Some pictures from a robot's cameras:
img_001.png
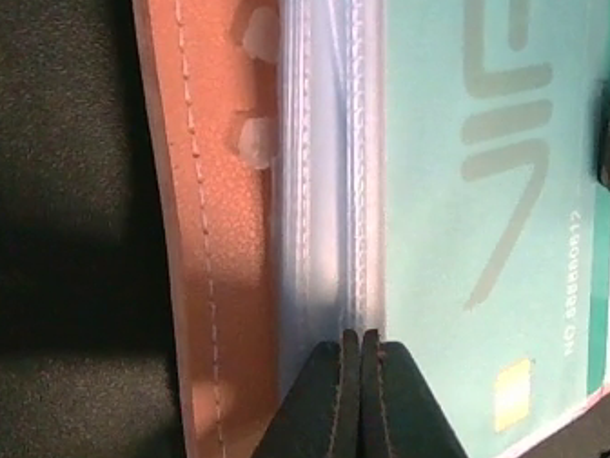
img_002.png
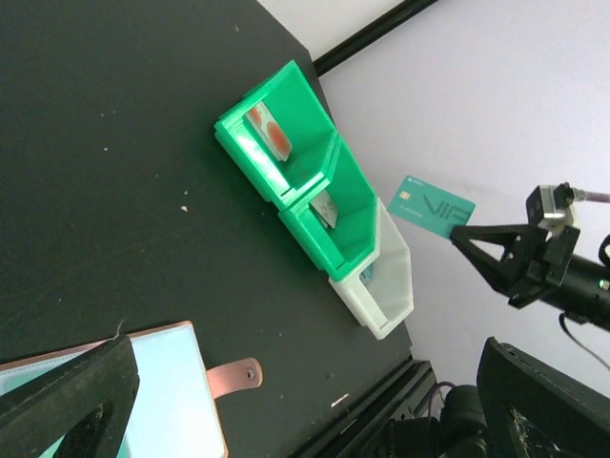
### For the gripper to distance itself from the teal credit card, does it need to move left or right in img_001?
left

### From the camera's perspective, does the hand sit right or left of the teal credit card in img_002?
left

